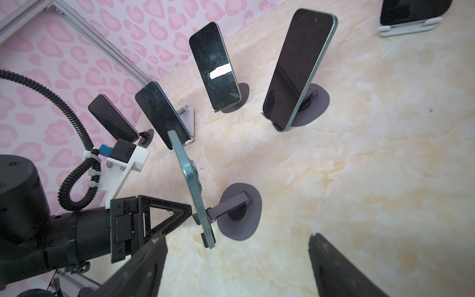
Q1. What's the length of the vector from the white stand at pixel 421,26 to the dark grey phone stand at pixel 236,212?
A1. 367 mm

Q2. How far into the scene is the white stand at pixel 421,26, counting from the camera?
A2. 234 mm

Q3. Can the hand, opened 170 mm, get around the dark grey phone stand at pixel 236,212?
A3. yes

